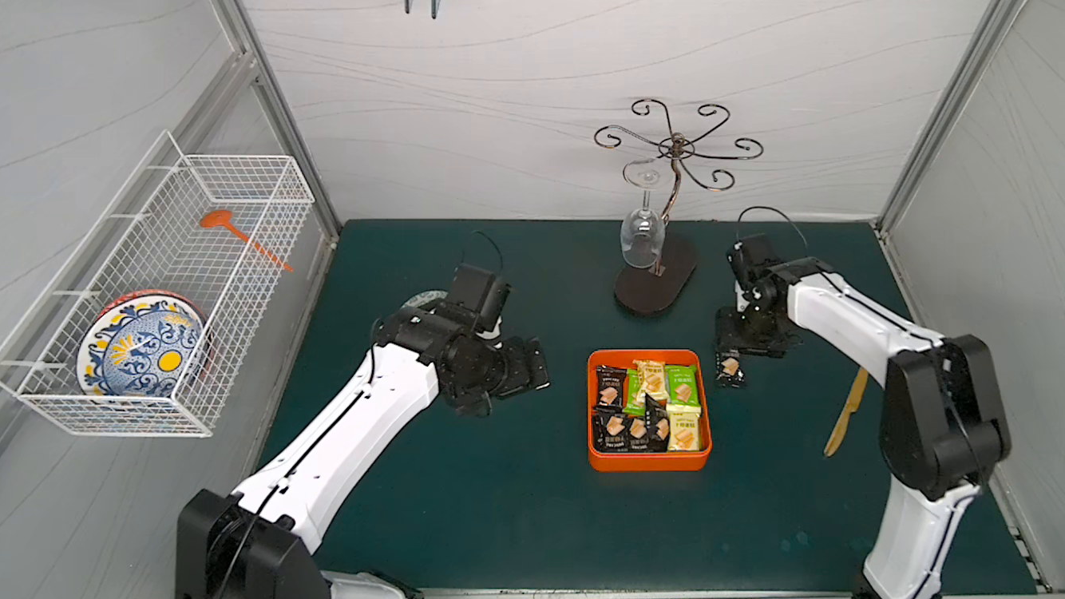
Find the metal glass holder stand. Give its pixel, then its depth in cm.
(678, 266), 114.7 cm
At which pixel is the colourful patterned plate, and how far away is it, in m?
(171, 353), 0.635 m
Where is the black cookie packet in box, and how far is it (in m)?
(611, 428), 0.906 m
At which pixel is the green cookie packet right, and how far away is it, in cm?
(681, 381), 96.7 cm
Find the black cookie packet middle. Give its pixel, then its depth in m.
(656, 410), 0.921 m
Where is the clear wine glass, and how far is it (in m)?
(641, 239), 0.941 m
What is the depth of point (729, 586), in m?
0.80
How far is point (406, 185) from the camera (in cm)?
118.0
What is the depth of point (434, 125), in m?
1.08
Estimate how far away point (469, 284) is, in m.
0.64
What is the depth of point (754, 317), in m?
0.80
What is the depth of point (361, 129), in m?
1.08
